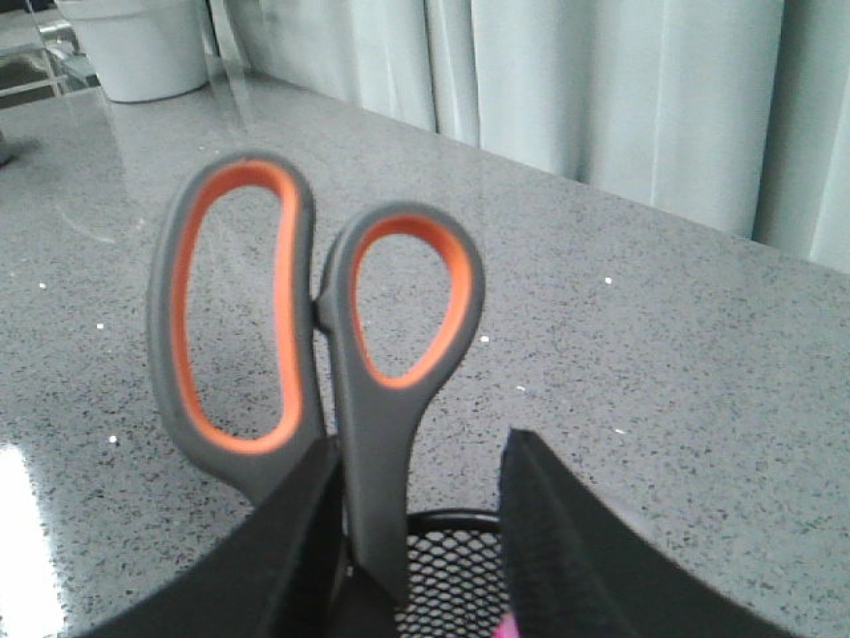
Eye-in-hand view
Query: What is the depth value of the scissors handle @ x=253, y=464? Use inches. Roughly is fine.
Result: roughly 4 in
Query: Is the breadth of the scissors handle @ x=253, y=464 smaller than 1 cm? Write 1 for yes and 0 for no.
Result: 0
